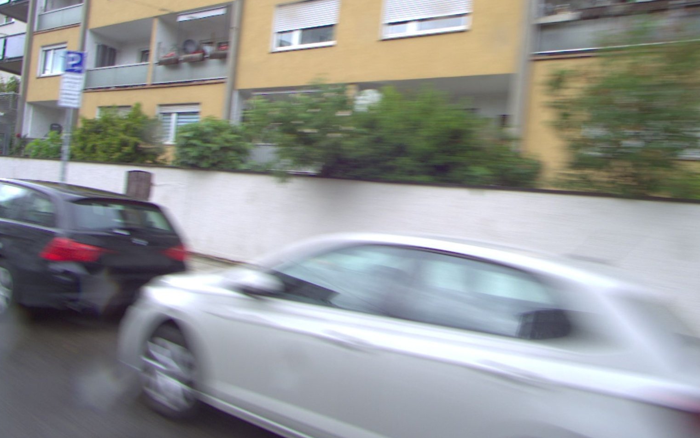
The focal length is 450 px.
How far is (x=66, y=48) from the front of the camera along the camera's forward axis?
9.18m

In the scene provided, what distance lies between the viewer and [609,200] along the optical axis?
596 cm

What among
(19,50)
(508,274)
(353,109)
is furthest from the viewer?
(19,50)

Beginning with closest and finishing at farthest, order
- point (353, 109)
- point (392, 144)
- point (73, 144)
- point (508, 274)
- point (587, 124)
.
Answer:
point (508, 274) → point (587, 124) → point (353, 109) → point (392, 144) → point (73, 144)

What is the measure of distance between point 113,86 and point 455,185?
1657 cm

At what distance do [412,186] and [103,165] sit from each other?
9.18 m

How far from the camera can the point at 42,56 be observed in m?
22.1

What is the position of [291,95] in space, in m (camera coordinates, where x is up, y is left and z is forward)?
(1.98, 0.95, 7.70)

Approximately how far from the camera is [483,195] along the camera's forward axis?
6.91 metres

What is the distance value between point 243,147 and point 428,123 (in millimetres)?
4903

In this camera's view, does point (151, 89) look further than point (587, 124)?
Yes

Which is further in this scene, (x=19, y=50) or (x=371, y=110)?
(x=19, y=50)

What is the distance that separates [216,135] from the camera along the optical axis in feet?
33.7

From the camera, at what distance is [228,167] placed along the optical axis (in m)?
9.99

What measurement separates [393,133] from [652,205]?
4051 millimetres

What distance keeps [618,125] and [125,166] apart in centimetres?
1126

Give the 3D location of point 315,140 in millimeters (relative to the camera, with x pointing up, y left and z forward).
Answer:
(1248, 554, 7595)

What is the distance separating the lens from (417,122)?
7868mm

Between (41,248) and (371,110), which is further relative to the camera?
(371,110)

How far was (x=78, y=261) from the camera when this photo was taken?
15.4 ft

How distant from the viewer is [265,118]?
7530 millimetres

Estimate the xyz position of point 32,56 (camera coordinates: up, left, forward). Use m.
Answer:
(7.29, 14.69, 22.33)

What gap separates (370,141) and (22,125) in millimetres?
20664
